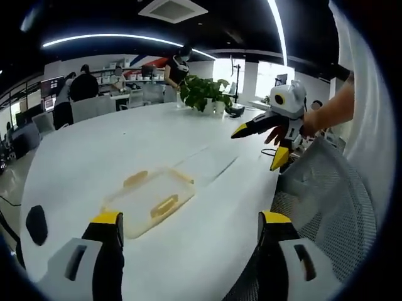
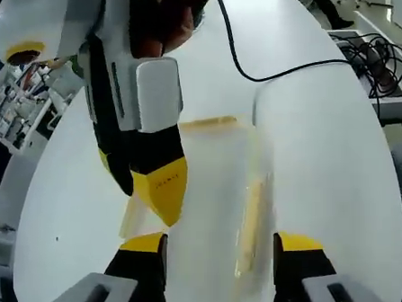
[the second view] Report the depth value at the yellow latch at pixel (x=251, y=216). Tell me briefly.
18.4 cm, roughly.

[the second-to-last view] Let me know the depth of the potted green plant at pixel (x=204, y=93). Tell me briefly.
It's about 78.5 cm away.

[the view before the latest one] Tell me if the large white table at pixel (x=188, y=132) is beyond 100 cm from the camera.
No.

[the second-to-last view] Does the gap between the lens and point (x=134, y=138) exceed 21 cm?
Yes.

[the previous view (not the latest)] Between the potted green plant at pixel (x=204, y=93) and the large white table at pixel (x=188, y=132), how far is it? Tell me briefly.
The distance is about 35.8 cm.

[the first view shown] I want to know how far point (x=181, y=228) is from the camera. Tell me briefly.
The depth is 19.1 cm.

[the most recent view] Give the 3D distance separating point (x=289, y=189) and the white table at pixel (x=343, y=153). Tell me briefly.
Close to 7.4 cm.

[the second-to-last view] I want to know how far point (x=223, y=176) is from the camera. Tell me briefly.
32.7 cm, roughly.

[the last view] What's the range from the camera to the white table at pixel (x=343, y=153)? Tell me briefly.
Maybe 16.5 cm.

